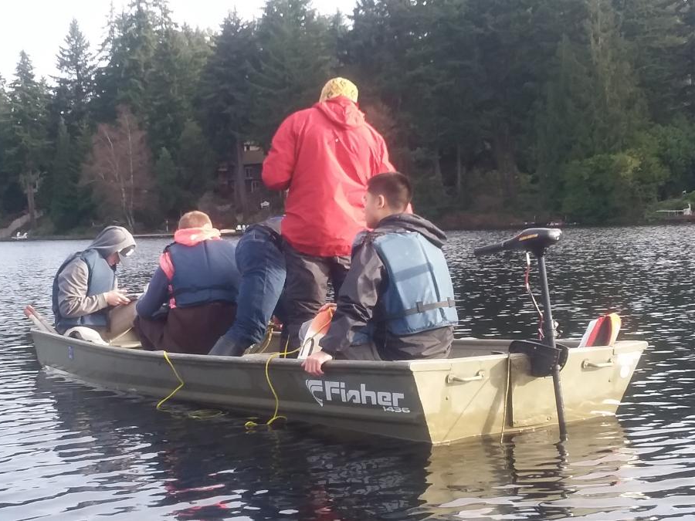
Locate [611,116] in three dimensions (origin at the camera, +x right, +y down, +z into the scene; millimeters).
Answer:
(15523, -8456, 61226)

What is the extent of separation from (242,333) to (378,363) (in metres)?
2.35

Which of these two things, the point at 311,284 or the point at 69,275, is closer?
the point at 311,284

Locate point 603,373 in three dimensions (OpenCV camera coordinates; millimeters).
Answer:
(2054, 905, 8345)

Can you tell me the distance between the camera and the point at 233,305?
34.2ft

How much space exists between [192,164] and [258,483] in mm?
70190

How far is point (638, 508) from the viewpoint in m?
6.37

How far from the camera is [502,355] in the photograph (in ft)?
25.8

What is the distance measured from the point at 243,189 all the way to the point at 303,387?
65628 mm

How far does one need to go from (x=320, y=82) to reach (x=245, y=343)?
195 ft

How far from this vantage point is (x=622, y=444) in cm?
793

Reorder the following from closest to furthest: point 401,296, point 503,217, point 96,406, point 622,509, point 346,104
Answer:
point 622,509 < point 401,296 < point 346,104 < point 96,406 < point 503,217

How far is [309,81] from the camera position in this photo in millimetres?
67302

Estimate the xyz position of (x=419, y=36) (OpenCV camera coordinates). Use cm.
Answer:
(480, -1490, 6915)

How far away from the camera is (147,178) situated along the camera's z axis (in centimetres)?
7768

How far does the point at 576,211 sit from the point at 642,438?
2131 inches

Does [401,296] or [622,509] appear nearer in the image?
[622,509]

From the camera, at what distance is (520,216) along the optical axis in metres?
62.5

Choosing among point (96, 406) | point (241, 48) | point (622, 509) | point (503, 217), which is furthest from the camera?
point (241, 48)

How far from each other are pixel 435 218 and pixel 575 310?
46773 mm

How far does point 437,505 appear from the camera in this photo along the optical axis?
21.6ft

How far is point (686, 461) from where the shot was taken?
7464mm
